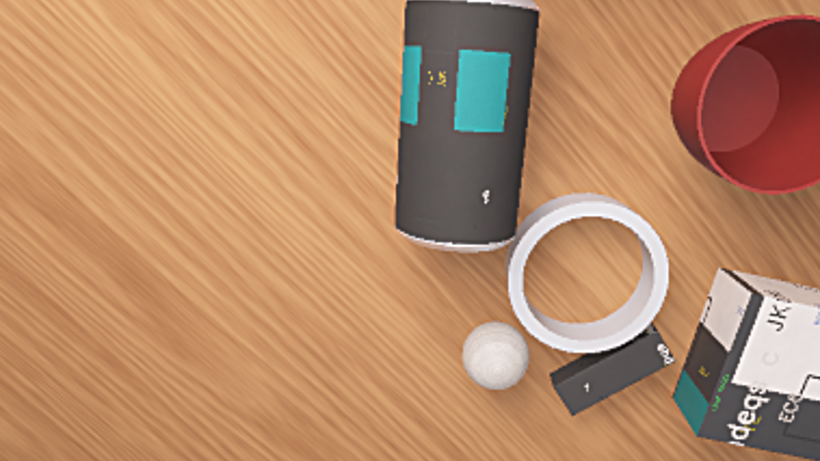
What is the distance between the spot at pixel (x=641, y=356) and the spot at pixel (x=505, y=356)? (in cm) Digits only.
8.7
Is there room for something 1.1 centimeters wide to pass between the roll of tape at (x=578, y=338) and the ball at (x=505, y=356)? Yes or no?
No.
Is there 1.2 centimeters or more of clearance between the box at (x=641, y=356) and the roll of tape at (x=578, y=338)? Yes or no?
No.
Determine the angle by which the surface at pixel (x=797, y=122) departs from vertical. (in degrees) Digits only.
13
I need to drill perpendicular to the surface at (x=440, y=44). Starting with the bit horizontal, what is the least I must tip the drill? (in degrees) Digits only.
65
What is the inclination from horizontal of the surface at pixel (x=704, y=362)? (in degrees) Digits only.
90
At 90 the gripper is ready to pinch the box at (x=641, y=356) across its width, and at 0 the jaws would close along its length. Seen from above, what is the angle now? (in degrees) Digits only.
31
